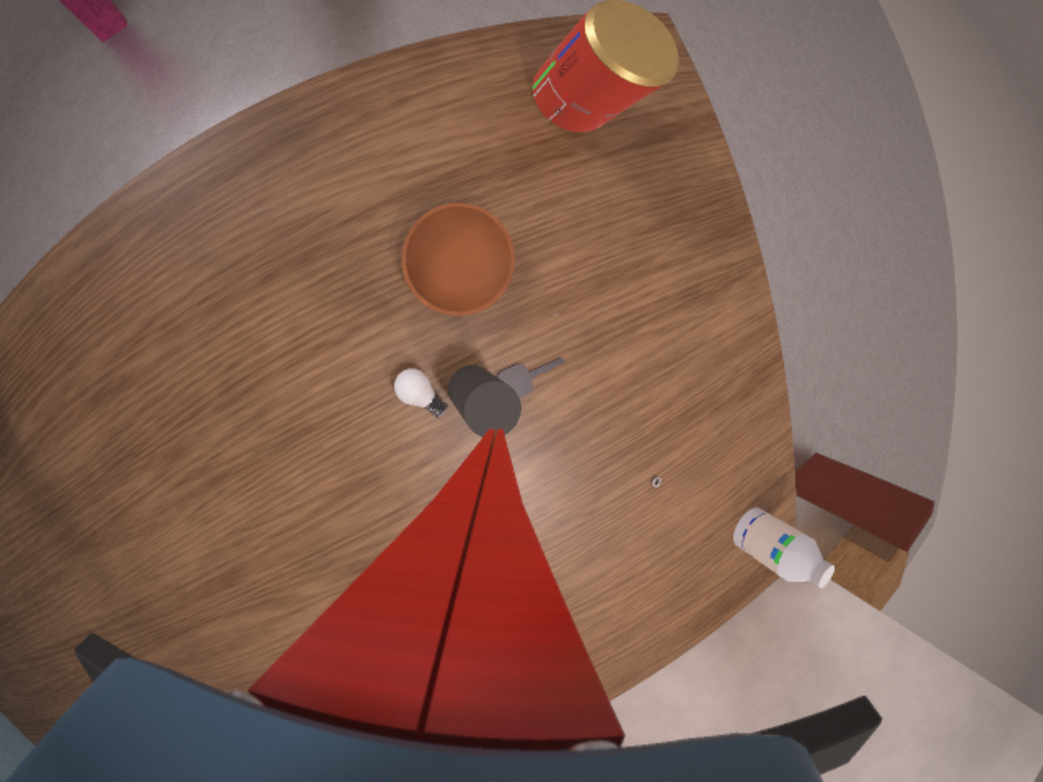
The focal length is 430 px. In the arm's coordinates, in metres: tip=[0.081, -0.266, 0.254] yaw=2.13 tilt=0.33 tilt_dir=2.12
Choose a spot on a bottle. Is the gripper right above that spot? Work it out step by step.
Bottle: pixel (781, 548)
Going straight down, the gripper lands at: (437, 368)
Gap right in the image ≈ 0.367 m
Gap up in the image ≈ -0.204 m
Image right, in the arm's axes = (cos(yaw), sin(yaw)) = (cos(2.13), sin(2.13)) = (-0.531, 0.848)
Image up, in the arm's axes = (-sin(yaw), cos(yaw)) = (-0.848, -0.531)
Move = gap right × image right + gap up × image up = 0.367 × (-0.531, 0.848) + (-0.204) × (-0.848, -0.531) = (-0.022, 0.420) m
Goal = tip + move = (0.081, -0.266) + (-0.022, 0.420) = (0.059, 0.154) m
Distance to move = √((-0.022)² + 0.420²) = 0.421 m
Lined up (within 0.02 m)? 0.421 ≥ 0.02, so no
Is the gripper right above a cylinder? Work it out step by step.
Cylinder: pixel (484, 399)
Going straight down, the gripper lands at: (437, 368)
Gap right in the image ≈ 0.022 m
Gap up in the image ≈ -0.009 m
Image right, in the arm's axes = (cos(yaw), sin(yaw)) = (cos(2.13), sin(2.13)) = (-0.531, 0.848)
Image up, in the arm's axes = (-sin(yaw), cos(yaw)) = (-0.848, -0.531)
Move = gap right × image right + gap up × image up = 0.022 × (-0.531, 0.848) + (-0.009) × (-0.848, -0.531) = (-0.004, 0.023) m
Goal = tip + move = (0.081, -0.266) + (-0.004, 0.023) = (0.077, -0.243) m
Distance to move = √((-0.004)² + 0.023²) = 0.023 m
Lined up (within 0.02 m)? 0.023 ≥ 0.02, so no
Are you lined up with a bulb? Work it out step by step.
Bulb: pixel (419, 391)
Going straight down, the gripper lands at: (437, 368)
Gap right in the image ≈ -0.015 m
Gap up in the image ≈ -0.012 m
Image right, in the arm's axes = (cos(yaw), sin(yaw)) = (cos(2.13), sin(2.13)) = (-0.531, 0.848)
Image up, in the arm's axes = (-sin(yaw), cos(yaw)) = (-0.848, -0.531)
Move = gap right × image right + gap up × image up = -0.015 × (-0.531, 0.848) + (-0.012) × (-0.848, -0.531) = (0.018, -0.006) m
Goal = tip + move = (0.081, -0.266) + (0.018, -0.006) = (0.099, -0.272) m
Distance to move = √(0.018² + (-0.006)²) = 0.019 m
Lined up (within 0.02 m)? 0.019 < 0.02, so yes
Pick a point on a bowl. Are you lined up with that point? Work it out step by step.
Bowl: pixel (458, 259)
Going straight down, the gripper lands at: (437, 368)
Gap right in the image ≈ 0.016 m
Gap up in the image ≈ 0.084 m
Image right, in the arm's axes = (cos(yaw), sin(yaw)) = (cos(2.13), sin(2.13)) = (-0.531, 0.848)
Image up, in the arm's axes = (-sin(yaw), cos(yaw)) = (-0.848, -0.531)
Move = gap right × image right + gap up × image up = 0.016 × (-0.531, 0.848) + 0.084 × (-0.848, -0.531) = (-0.080, -0.031) m
Goal = tip + move = (0.081, -0.266) + (-0.080, -0.031) = (0.001, -0.297) m
Distance to move = √((-0.080)² + (-0.031)²) = 0.086 m
Lined up (within 0.02 m)? 0.086 ≥ 0.02, so no
